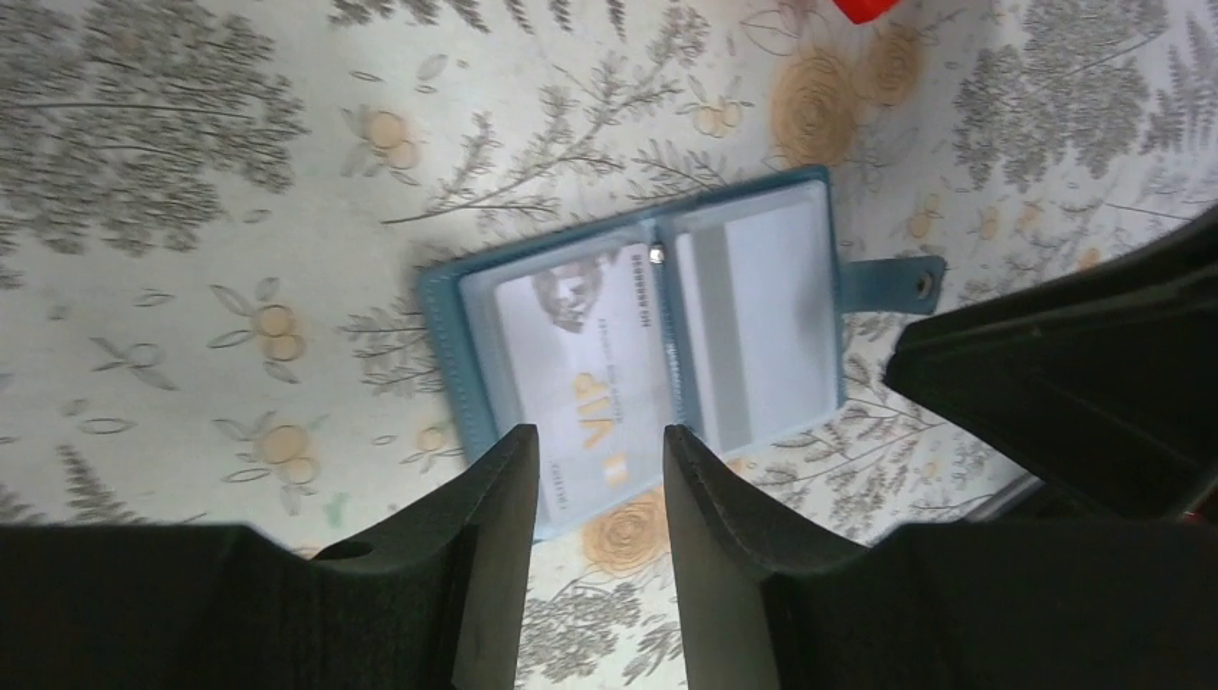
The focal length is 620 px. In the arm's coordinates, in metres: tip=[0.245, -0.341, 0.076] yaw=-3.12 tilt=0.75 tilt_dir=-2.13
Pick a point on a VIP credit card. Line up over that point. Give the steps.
VIP credit card: pixel (583, 388)
Where the gripper would land: (533, 374)
Error right in the image ≈ 0.017 m
Error up in the image ≈ -0.007 m
Image right, in the arm's axes = (cos(yaw), sin(yaw)) = (cos(-3.12), sin(-3.12)) = (-1.000, -0.022)
Image up, in the arm's axes = (-sin(yaw), cos(yaw)) = (0.022, -1.000)
Move = error right · image right + error up · image up = 0.017 · (-1.000, -0.022) + (-0.007) · (0.022, -1.000) = (-0.017, 0.007) m
New position = tip + move = (0.245, -0.341) + (-0.017, 0.007) = (0.228, -0.334) m
Distance to move = √((-0.017)² + 0.007²) = 0.018 m
Already lined up (within 0.02 m)? 0.018 < 0.02, so yes
